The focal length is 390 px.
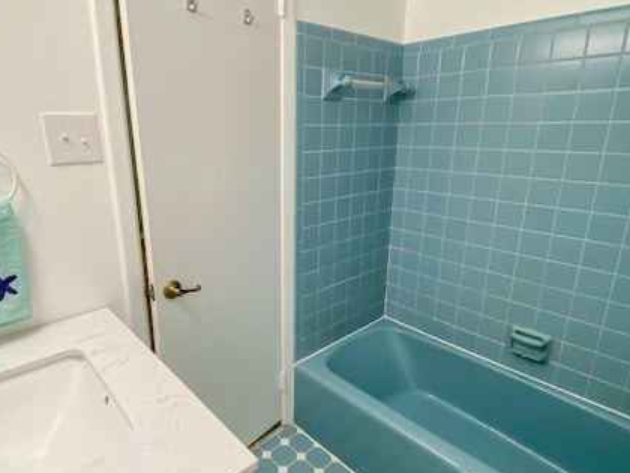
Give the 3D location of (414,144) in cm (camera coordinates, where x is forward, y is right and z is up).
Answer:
(196, 47, 45)

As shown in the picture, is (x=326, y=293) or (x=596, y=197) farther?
(x=326, y=293)

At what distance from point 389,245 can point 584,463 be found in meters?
1.18

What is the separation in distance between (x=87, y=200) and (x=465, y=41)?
162 cm

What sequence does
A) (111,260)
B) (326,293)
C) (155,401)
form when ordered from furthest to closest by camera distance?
1. (326,293)
2. (111,260)
3. (155,401)

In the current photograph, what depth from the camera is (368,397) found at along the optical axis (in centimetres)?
160

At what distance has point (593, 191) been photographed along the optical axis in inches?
60.4

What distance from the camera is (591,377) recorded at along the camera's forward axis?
1645 millimetres

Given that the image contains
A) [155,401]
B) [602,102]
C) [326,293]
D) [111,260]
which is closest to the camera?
[155,401]

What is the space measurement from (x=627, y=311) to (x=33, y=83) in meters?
2.03

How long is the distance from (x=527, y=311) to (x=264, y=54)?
149 cm

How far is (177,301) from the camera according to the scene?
1.29 metres

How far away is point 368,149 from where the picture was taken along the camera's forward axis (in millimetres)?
1839

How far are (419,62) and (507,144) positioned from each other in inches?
22.1

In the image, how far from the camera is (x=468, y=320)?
6.34ft

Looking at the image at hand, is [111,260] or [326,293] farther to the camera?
[326,293]

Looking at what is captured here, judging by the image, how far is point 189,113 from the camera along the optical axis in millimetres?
1180

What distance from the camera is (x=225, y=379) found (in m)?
1.51

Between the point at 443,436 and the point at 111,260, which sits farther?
the point at 443,436

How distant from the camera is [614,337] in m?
1.57

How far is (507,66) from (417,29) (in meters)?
0.46

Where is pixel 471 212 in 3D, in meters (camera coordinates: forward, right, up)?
(1.84, 0.69, 0.11)

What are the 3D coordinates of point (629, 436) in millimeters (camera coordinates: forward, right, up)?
(1544, 1125, -726)
